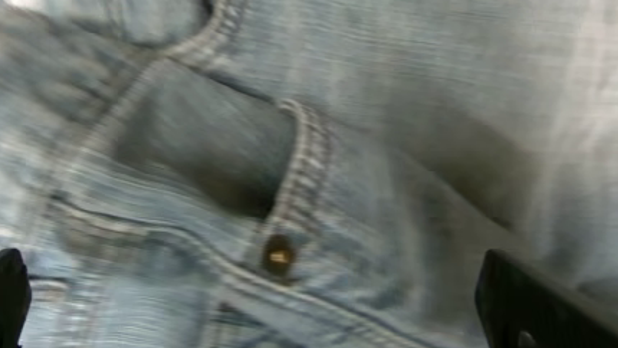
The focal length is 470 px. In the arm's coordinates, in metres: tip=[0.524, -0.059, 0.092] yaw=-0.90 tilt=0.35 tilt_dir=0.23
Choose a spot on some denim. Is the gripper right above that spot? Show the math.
Denim: at (352, 51)
Spot straight below the gripper: (237, 226)
Offset right in the image ≈ 0.058 m
Offset up in the image ≈ 0.044 m
Image right, in the arm's axes = (cos(yaw), sin(yaw)) = (cos(-0.90), sin(-0.90)) = (0.622, -0.783)
Image up, in the arm's axes = (-sin(yaw), cos(yaw)) = (0.783, 0.622)
Move = offset right * image right + offset up * image up = 0.058 * (0.622, -0.783) + 0.044 * (0.783, 0.622) = (0.071, -0.018) m
New position = tip + move = (0.524, -0.059) + (0.071, -0.018) = (0.595, -0.077) m
Distance to move = sqrt(0.071^2 + (-0.018)^2) = 0.073 m
Lined up (within 0.02 m)? 0.073 >= 0.02, so no
